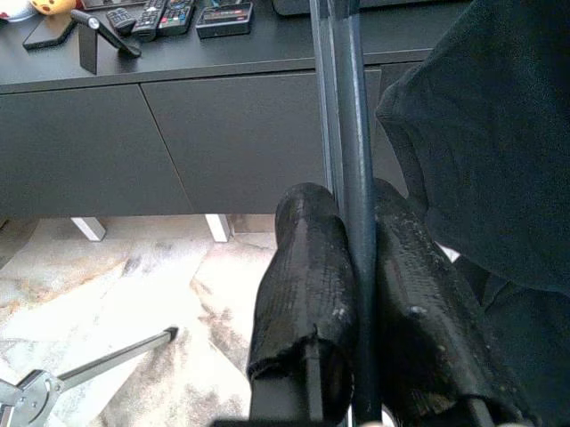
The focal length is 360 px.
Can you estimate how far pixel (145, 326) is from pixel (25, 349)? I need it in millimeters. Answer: About 297mm
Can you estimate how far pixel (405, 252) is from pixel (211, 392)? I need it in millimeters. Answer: About 820mm
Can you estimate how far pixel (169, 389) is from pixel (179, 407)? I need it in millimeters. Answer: About 48mm
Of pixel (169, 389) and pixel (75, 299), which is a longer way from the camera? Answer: Pixel (75, 299)
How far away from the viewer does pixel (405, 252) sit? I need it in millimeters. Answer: About 62mm
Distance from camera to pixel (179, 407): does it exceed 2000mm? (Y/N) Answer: N
